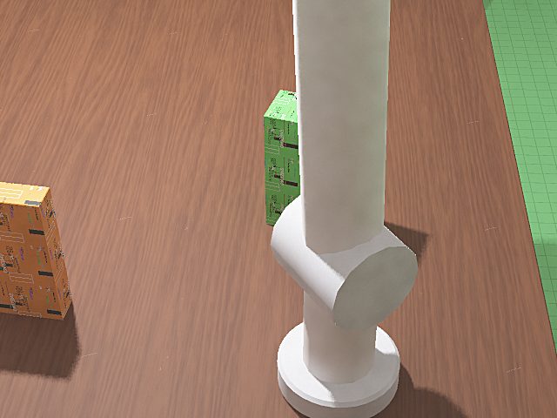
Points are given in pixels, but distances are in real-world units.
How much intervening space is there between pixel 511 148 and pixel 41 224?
69.9 cm

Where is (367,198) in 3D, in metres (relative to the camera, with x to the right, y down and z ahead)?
(0.081, -0.010, 0.912)

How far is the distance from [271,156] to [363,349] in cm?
30.9

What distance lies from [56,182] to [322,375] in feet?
1.737

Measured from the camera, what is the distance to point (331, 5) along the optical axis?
2.544 feet

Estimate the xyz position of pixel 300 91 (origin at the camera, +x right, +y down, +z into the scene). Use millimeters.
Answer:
(19, -100, 855)

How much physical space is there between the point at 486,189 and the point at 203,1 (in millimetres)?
683

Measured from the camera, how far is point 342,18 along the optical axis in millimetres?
782

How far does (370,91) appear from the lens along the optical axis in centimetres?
83.5

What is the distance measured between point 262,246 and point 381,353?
0.256m

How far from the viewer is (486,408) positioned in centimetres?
109.0

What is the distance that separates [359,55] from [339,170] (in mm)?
118

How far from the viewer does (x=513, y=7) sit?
12.088 ft

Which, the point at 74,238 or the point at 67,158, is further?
the point at 67,158

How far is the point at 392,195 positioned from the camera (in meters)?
1.371

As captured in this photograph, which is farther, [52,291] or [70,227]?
[70,227]

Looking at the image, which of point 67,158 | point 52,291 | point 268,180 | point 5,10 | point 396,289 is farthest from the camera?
point 5,10

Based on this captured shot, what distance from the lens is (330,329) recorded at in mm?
1022

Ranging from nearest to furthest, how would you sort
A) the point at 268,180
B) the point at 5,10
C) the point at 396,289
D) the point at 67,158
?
the point at 396,289
the point at 268,180
the point at 67,158
the point at 5,10

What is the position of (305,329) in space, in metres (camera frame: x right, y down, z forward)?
(0.028, 0.127, 1.061)

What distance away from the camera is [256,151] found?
145.1cm

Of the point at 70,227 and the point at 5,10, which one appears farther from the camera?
the point at 5,10

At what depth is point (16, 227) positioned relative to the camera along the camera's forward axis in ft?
3.640
